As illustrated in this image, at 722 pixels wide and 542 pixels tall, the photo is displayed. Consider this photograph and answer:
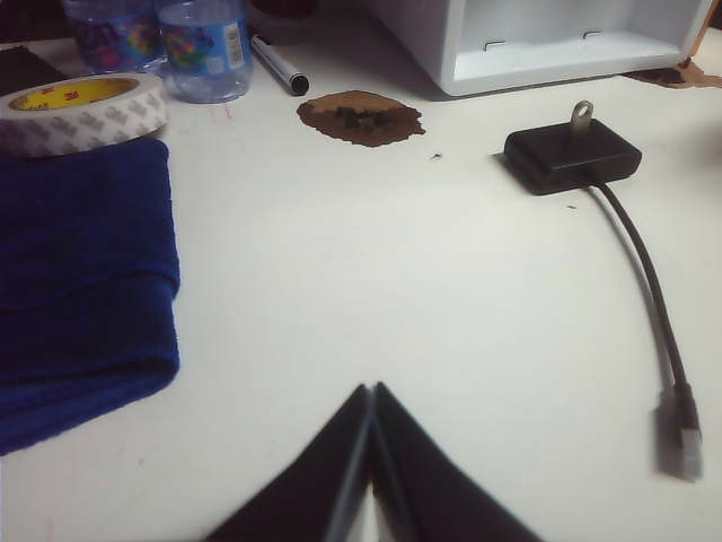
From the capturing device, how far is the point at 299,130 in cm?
38.8

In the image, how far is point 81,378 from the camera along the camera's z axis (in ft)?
0.699

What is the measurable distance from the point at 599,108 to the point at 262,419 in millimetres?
363

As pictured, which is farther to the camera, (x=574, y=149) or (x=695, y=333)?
(x=574, y=149)

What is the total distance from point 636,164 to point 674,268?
0.084 metres

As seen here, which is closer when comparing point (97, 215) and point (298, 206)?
point (97, 215)

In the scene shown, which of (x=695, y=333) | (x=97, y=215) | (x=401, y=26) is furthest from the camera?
(x=401, y=26)

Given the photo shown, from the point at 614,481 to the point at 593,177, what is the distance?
0.196 metres

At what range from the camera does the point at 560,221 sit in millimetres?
309

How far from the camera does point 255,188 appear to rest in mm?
333

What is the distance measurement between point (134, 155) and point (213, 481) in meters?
0.214

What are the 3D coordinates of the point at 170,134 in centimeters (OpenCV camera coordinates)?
(-14.8, -10.2, 38.2)

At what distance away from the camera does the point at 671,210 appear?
12.58 inches

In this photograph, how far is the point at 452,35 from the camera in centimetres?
38.8

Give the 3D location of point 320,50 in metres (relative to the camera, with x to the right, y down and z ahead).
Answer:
(-0.049, -0.218, 0.504)

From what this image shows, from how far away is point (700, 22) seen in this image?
0.441m

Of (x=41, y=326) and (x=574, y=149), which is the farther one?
(x=574, y=149)

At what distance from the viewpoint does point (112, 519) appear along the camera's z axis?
18.8 centimetres

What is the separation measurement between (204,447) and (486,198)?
219mm

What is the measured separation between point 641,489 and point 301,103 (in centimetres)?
35.5

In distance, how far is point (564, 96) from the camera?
0.430m

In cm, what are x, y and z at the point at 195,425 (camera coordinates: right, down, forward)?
(-7.3, 6.3, 21.4)

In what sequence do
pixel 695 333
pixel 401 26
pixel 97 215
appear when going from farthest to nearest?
pixel 401 26 → pixel 97 215 → pixel 695 333
